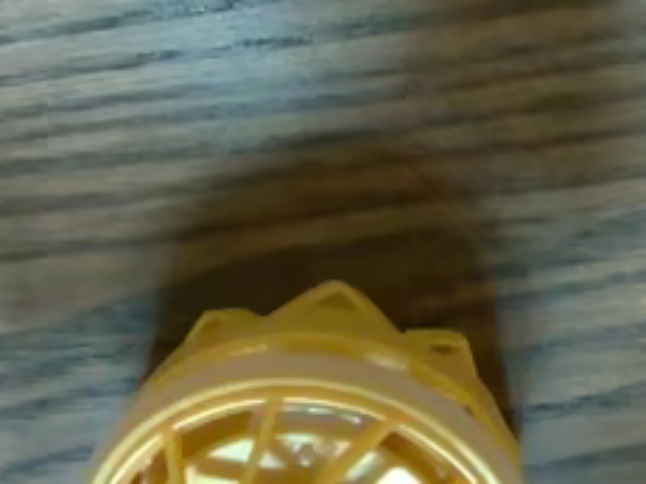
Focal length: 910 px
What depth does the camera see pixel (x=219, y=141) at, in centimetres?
11.0 cm
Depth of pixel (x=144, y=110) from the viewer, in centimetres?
10.9 cm
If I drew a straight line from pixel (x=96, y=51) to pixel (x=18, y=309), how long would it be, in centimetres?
3.5 cm
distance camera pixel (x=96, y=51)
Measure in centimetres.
10.8 cm
